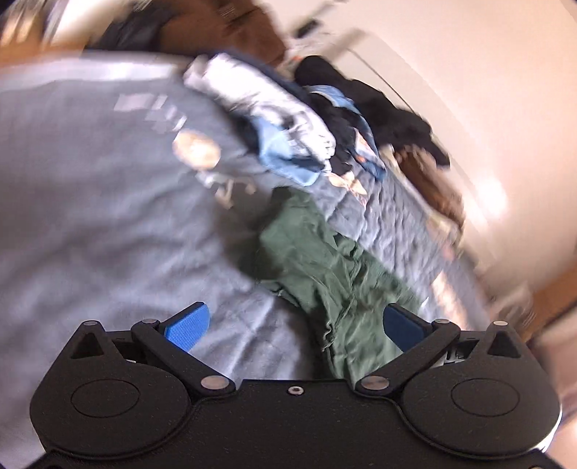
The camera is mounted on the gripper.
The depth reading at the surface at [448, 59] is 119.6 cm.
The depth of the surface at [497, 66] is 107.8 cm.
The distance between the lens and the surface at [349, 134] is 54.8 cm.
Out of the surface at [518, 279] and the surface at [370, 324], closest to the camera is the surface at [370, 324].
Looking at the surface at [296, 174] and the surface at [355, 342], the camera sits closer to the surface at [355, 342].
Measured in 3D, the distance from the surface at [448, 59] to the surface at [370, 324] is 172.4 cm.
